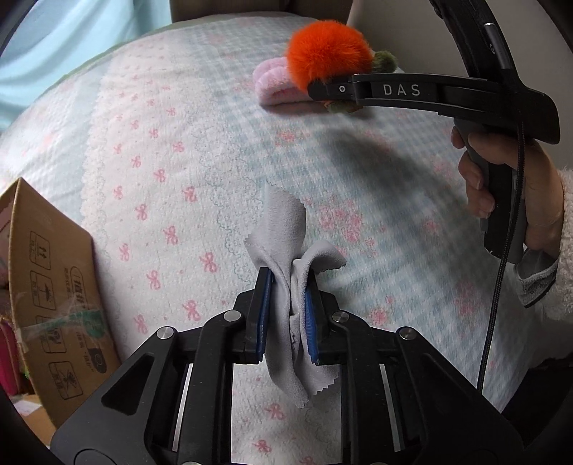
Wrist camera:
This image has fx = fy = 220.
**Would you say the surface at x=349, y=246 sits under 300 millimeters away from the camera? (Y/N)**
Y

**Please compute the straight-line distance between the surface at x=121, y=345 and the surface at x=436, y=95. Use millimeters.**
I get 244 millimeters.

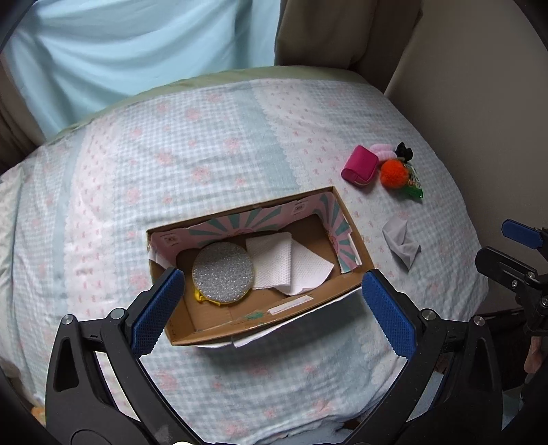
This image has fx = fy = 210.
**Would you say the surface at x=250, y=262 sits under 200 millimeters away from the camera? (Y/N)**
N

**Please compute the straight-line distance between the surface at x=425, y=200 and the surface at x=156, y=63. Use millimeters.**
I get 1113 millimeters.

